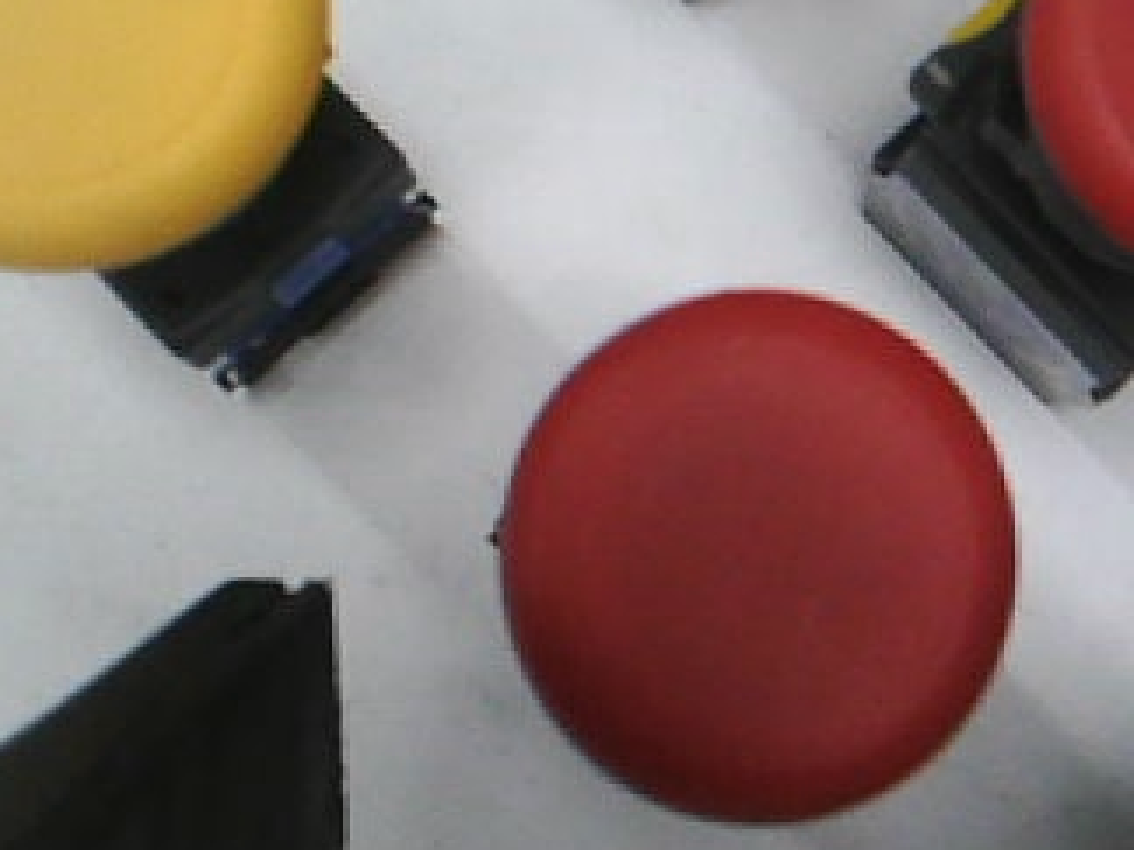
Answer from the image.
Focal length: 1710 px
<question>If the yellow button near 54,5 and the red cap near 754,519 swapped places, would the yellow button near 54,5 end up farther right in the picture?</question>
<answer>yes</answer>
<question>If the image were rotated 180 degrees, which side of the red cap near 754,519 would the yellow button near 54,5 be on, right or left?</question>
<answer>right</answer>
